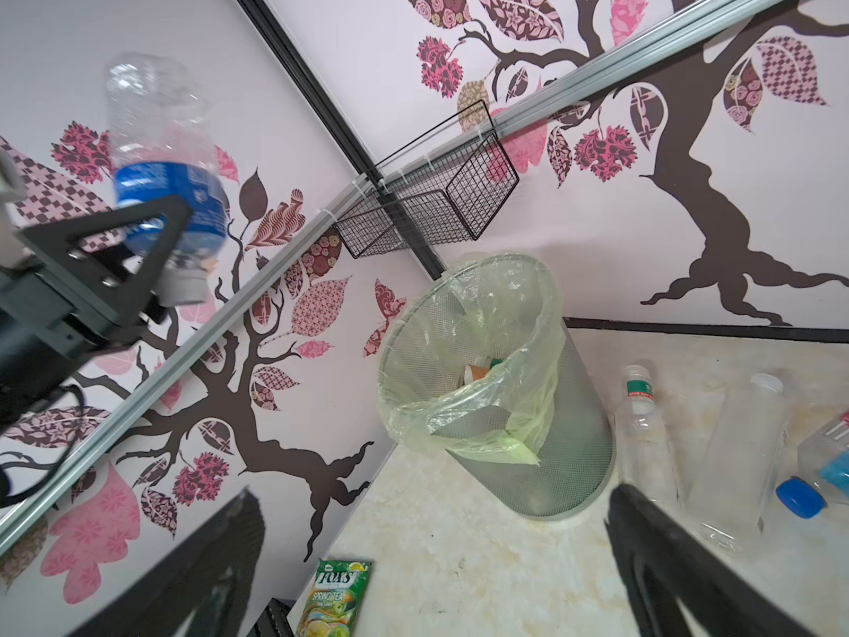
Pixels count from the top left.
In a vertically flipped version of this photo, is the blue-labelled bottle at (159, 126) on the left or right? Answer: Left.
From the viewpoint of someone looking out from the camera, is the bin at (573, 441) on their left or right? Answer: Right.
